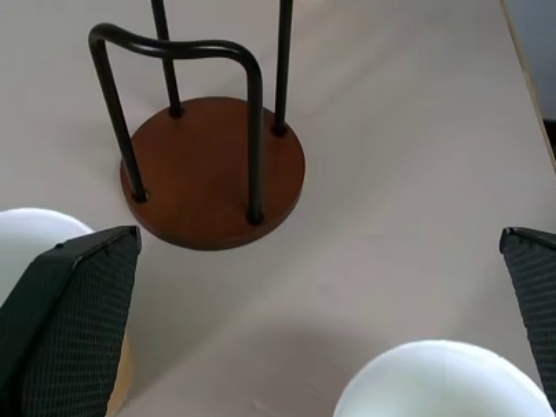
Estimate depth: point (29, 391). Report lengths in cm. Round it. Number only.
6
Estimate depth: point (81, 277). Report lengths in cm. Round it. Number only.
7
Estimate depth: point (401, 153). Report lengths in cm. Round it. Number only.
33
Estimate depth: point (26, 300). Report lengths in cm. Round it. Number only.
7
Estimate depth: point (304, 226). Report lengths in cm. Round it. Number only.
30
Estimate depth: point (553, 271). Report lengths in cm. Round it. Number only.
9
